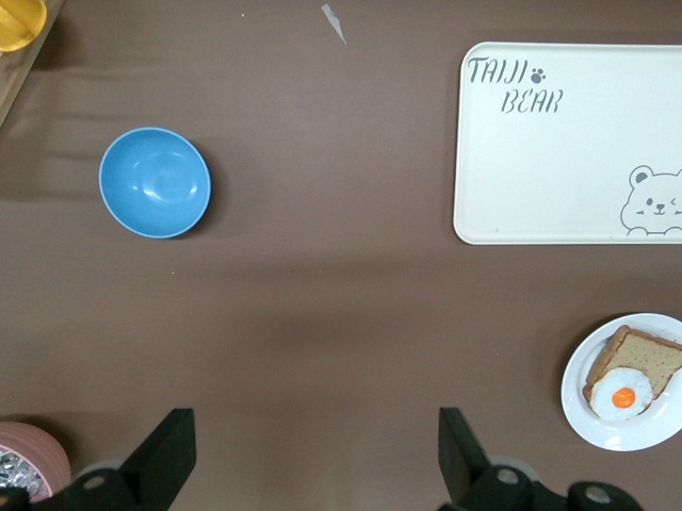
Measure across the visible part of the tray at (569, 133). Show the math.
Physical size ≈ 26.7 cm
Opposite edges: (567, 44), (567, 243)
Apparent size = 243 - 44 = 199 px
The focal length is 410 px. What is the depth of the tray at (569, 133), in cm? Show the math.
Distance = focal length * physical size / apparent size = 410 * 26.7 / 199 = 55.0 cm
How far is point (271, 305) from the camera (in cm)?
58.9
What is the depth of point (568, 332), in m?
0.616
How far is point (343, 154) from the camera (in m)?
0.554
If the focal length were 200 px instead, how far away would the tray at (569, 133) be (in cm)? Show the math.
Distance = focal length * physical size / apparent size = 200 * 26.7 / 199 = 26.8 cm
